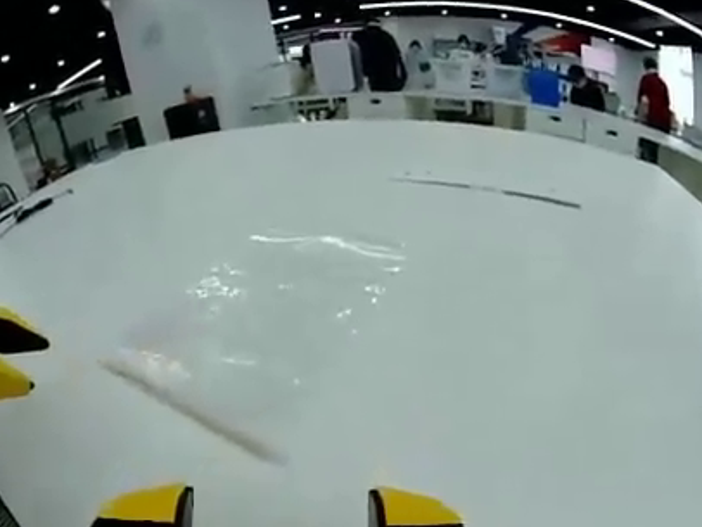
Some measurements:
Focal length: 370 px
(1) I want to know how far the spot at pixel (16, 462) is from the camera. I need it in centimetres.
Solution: 14.0 centimetres
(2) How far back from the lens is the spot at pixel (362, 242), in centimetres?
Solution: 37.0 centimetres
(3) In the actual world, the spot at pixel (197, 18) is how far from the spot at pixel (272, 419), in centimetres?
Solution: 283.0 centimetres
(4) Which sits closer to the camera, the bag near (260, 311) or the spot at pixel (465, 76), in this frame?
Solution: the bag near (260, 311)
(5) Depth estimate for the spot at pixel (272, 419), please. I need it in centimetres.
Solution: 19.2 centimetres
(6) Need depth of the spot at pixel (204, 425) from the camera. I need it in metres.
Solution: 0.186 metres
